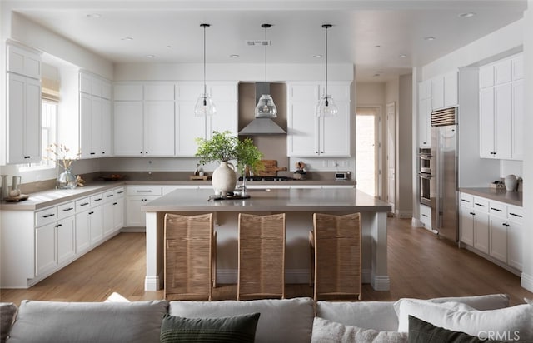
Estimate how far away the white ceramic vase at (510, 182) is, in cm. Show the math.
Opposite edges: (510, 174), (510, 191)
Physical size ≈ 22.6 cm
Apparent size = 191 - 174 = 17 px
Focal length ≈ 470 px
Depth = focal length × physical size / apparent size = 470 × 22.6 / 17 = 624.8 cm
